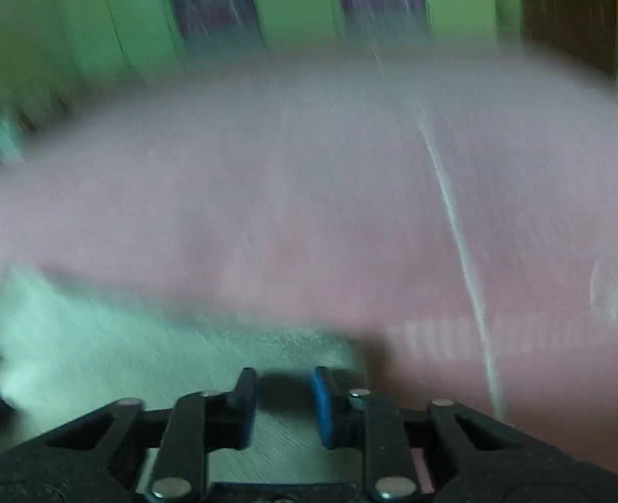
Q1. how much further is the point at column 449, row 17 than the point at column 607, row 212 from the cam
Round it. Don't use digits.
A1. One hundred twenty-two centimetres

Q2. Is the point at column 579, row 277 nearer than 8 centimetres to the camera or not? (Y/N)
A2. N

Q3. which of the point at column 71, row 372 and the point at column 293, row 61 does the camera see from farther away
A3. The point at column 293, row 61

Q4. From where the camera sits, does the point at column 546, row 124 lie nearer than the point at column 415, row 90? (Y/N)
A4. Y

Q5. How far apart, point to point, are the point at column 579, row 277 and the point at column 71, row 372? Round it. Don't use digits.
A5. Thirty-three centimetres

